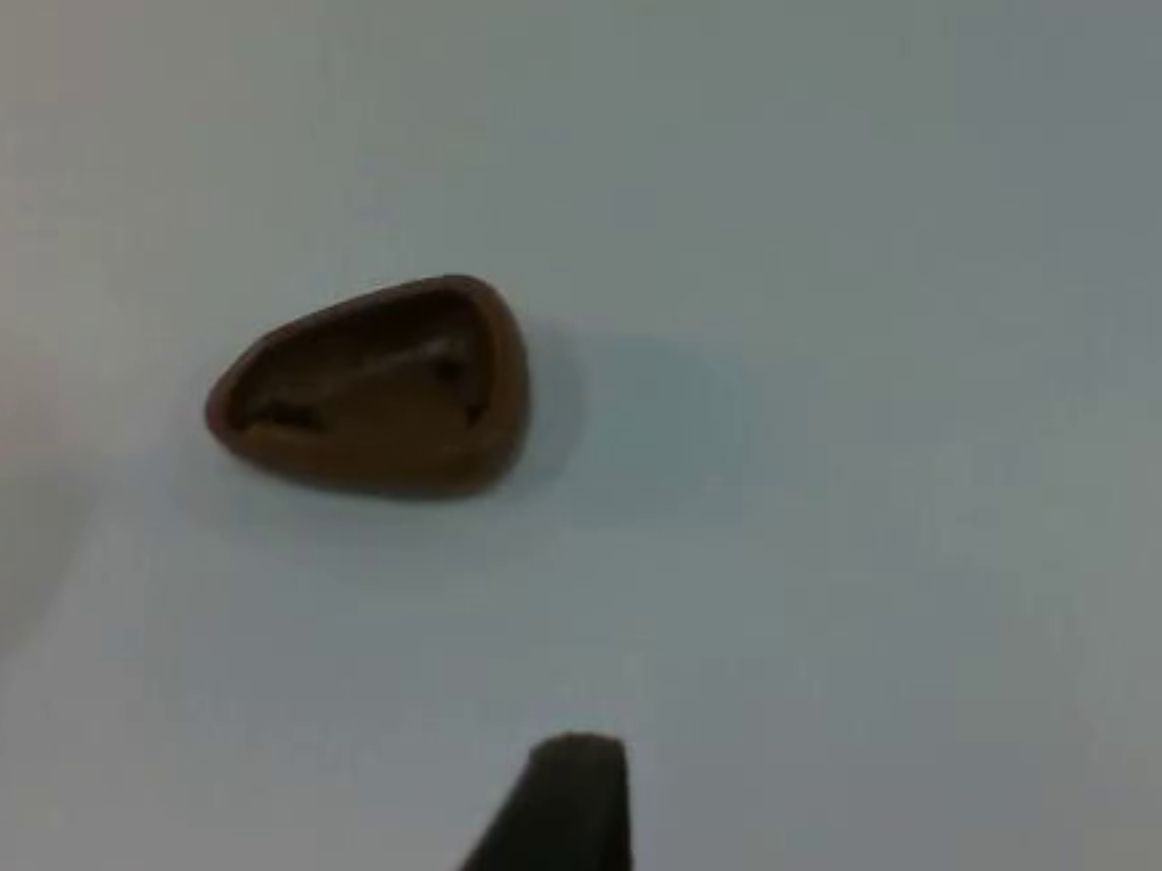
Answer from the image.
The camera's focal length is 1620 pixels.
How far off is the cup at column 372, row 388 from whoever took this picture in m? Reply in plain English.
About 0.505 meters.

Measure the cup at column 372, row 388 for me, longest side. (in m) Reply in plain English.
I make the cup at column 372, row 388 about 0.096 meters.

